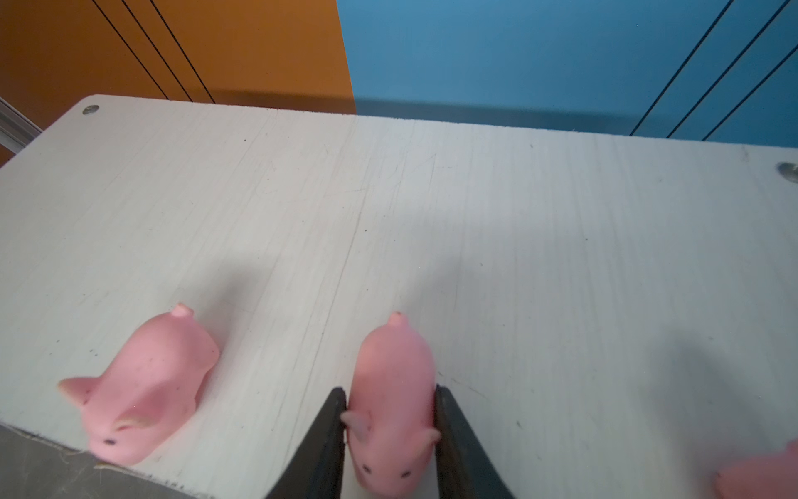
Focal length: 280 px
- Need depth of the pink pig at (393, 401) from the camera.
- 3.1 in
